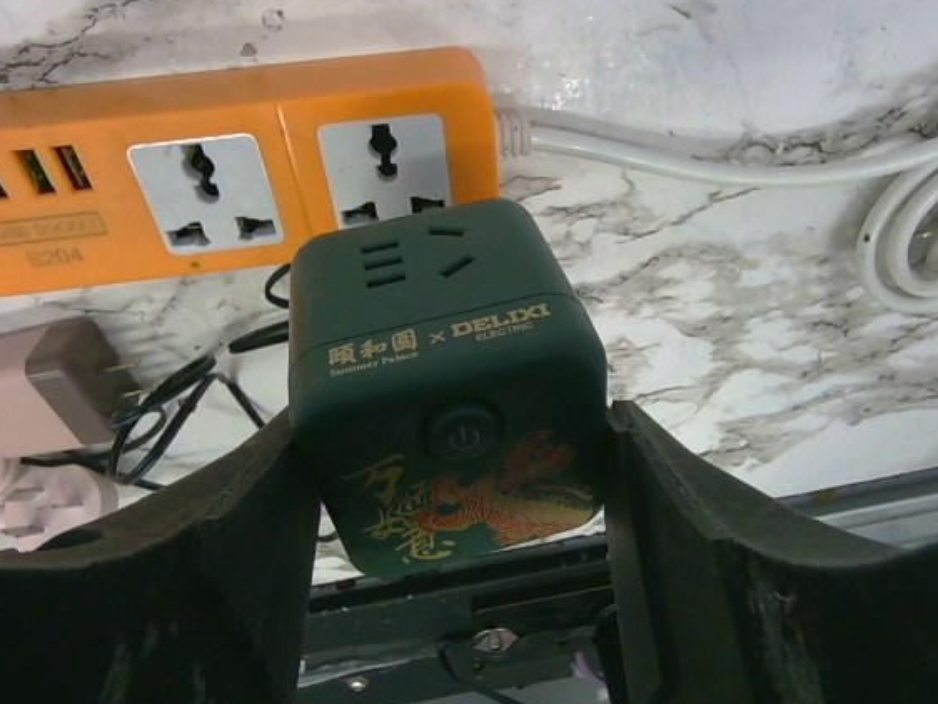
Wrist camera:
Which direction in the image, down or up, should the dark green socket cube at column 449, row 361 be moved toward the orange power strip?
up

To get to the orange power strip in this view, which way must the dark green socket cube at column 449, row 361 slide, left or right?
left

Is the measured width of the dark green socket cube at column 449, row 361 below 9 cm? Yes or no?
yes

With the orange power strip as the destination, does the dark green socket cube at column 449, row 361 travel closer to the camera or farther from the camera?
farther

